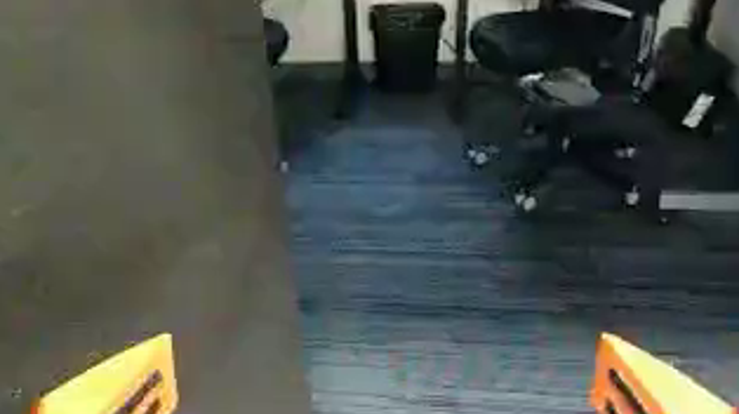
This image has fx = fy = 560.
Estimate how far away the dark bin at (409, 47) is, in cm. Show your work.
Real size ≈ 32.1 cm
Edge pixels: (375, 47), (438, 47)
Size in the image = 438 - 375 = 63 px
Distance = focal length * real size / size in the image = 560 * 32.1 / 63 = 285.3 cm
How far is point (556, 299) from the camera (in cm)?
152.6
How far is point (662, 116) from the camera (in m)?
2.58
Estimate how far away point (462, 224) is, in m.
1.86
